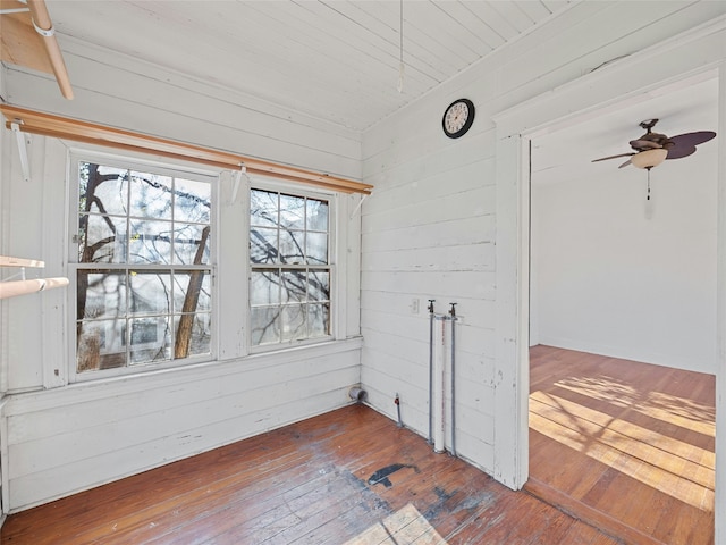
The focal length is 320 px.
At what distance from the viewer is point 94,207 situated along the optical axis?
2053 millimetres

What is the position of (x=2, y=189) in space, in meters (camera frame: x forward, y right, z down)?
(1.74, -1.93, -0.45)

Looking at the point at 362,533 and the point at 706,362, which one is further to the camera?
the point at 706,362

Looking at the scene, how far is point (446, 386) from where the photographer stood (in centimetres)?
240

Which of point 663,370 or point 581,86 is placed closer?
point 581,86

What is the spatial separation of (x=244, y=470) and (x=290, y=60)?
2750 millimetres

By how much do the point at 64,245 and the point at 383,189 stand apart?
232cm

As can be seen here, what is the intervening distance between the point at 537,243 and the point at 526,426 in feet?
15.4

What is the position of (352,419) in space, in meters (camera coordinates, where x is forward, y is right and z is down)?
(2.88, -0.10, 1.31)

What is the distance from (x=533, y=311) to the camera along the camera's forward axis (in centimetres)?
587

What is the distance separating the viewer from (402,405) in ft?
9.12

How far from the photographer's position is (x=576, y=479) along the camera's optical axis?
2.08 m

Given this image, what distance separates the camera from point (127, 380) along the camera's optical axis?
2.07 m

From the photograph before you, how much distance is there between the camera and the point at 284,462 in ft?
7.41

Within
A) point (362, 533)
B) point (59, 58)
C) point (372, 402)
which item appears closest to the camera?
point (59, 58)

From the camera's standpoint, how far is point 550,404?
322cm

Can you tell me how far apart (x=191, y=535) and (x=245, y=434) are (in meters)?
0.91

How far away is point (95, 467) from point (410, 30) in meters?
3.24

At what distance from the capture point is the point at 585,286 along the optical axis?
17.4ft

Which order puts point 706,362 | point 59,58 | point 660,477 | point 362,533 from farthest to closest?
point 706,362
point 660,477
point 362,533
point 59,58

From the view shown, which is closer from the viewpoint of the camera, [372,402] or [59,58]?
[59,58]

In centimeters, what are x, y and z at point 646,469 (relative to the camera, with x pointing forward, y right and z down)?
(218, 190, 132)

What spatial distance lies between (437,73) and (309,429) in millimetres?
2915
